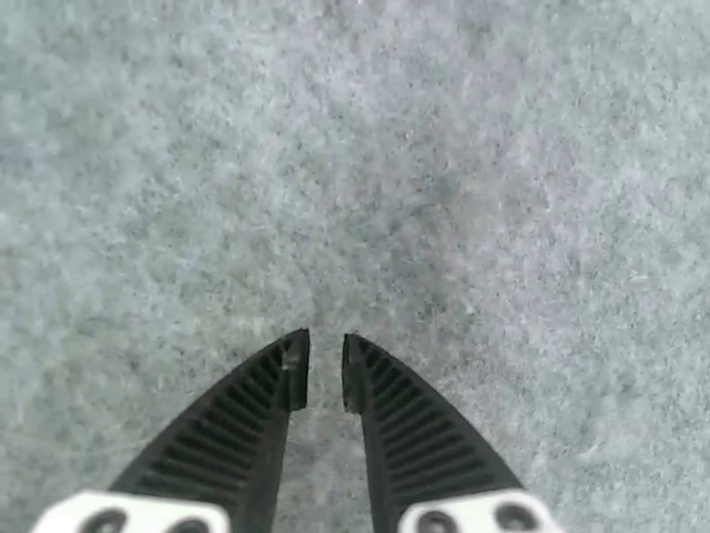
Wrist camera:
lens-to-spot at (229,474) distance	8.3 cm
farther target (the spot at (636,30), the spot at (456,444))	the spot at (636,30)
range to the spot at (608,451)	19.7 cm
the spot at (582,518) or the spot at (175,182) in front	the spot at (175,182)
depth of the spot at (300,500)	14.4 cm
